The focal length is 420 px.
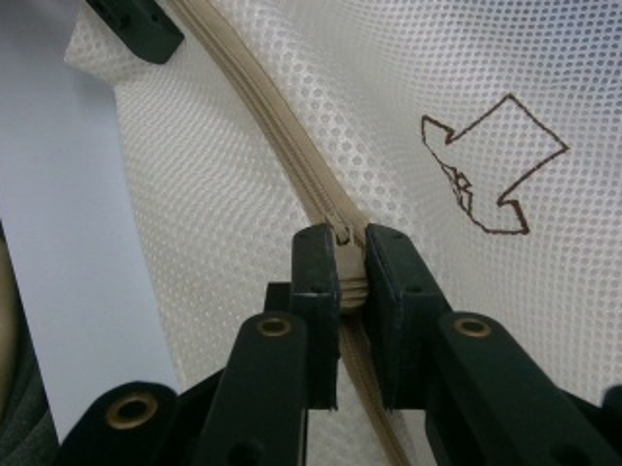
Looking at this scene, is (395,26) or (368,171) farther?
(395,26)

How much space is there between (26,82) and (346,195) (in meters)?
0.20

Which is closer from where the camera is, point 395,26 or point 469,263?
point 469,263

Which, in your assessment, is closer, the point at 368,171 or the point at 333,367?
the point at 333,367

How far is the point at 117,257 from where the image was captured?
18.4 centimetres

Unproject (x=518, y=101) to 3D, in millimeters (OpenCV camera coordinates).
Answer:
(92, -58, 186)

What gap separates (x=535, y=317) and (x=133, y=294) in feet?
0.53

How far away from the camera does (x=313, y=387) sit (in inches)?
3.01

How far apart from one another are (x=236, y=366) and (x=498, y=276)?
0.439 feet

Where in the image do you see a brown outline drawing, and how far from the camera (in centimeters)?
(486, 164), 18.0 centimeters

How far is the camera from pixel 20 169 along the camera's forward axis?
19.5 centimetres

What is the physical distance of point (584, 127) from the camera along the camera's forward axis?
0.18 meters

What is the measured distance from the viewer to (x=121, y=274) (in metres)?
0.18

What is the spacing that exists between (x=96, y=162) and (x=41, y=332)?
8.0cm

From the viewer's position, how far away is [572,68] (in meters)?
0.19

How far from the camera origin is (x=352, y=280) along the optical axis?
9.5 cm

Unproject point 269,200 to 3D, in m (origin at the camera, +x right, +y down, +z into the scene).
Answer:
(-0.014, -0.010, 0.137)

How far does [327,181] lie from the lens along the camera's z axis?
11.5 centimetres

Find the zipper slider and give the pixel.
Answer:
(343, 255)
